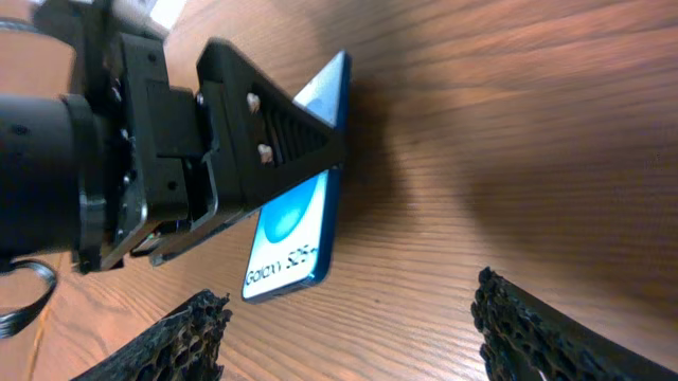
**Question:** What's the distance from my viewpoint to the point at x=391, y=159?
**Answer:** around 204mm

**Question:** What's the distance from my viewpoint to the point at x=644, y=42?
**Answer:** around 134mm

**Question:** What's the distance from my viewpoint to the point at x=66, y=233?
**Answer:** around 113mm

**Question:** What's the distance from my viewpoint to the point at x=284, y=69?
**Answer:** around 298mm

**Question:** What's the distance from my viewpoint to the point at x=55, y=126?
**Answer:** around 109mm

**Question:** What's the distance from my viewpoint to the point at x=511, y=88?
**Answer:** around 165mm

